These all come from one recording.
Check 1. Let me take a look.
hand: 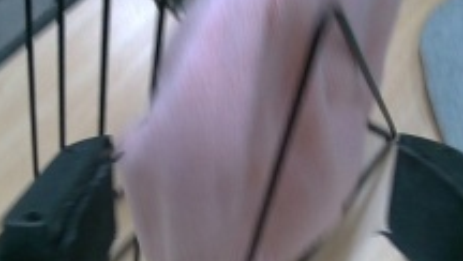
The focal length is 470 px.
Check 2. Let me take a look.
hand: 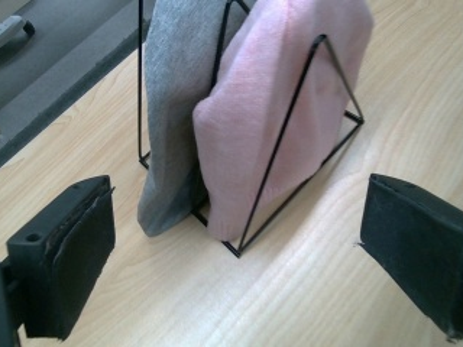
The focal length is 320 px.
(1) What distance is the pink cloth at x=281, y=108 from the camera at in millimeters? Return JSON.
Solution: {"estimate_mm": 175}
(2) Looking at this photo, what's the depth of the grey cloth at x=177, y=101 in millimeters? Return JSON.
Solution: {"estimate_mm": 186}
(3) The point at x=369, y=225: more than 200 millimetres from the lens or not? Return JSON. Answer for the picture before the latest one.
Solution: {"estimate": true}
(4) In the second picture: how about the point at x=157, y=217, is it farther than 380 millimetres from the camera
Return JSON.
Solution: {"estimate": false}
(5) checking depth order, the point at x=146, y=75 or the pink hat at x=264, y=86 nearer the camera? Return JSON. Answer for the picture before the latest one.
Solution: {"estimate": "pink hat at x=264, y=86"}
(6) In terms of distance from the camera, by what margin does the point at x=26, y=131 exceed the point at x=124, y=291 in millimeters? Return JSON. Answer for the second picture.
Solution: {"estimate_mm": 931}
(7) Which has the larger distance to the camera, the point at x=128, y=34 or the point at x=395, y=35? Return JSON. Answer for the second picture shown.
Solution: {"estimate": "point at x=128, y=34"}
